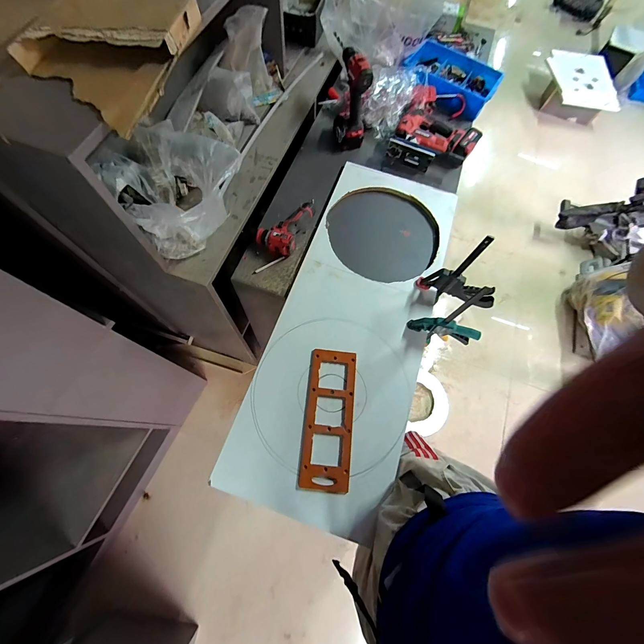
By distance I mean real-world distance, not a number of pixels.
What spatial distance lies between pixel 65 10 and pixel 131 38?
0.14 meters

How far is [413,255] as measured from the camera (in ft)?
3.08

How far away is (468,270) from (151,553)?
6.670 ft

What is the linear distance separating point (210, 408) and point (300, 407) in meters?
0.88

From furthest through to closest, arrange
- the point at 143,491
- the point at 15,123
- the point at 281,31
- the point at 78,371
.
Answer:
the point at 143,491 → the point at 281,31 → the point at 78,371 → the point at 15,123

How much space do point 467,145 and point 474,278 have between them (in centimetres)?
92.4

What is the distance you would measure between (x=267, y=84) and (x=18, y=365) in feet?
3.40

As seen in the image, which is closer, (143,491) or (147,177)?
(147,177)

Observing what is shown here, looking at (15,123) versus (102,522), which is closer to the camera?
(15,123)

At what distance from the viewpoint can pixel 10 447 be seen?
1.04 m

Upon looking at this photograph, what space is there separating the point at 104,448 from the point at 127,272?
664 mm

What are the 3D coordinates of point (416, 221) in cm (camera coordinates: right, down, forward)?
(30.0, -31.7, 95.8)

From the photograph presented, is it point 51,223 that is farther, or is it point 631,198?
point 631,198

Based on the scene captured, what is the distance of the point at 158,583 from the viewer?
3.875 feet

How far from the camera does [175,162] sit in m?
0.72

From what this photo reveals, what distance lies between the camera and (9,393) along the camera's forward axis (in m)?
0.65

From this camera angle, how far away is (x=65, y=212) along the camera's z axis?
0.68m

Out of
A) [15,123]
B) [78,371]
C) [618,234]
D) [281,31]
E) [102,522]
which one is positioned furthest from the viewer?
[618,234]

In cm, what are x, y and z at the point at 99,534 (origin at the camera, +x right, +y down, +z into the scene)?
(-82.1, 78.3, 112.1)

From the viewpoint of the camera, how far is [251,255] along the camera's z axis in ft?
2.94

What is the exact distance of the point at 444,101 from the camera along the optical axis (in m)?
1.14

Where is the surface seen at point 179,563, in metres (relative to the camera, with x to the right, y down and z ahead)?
(-0.580, 0.984, 1.237)

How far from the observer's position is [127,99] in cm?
49.2
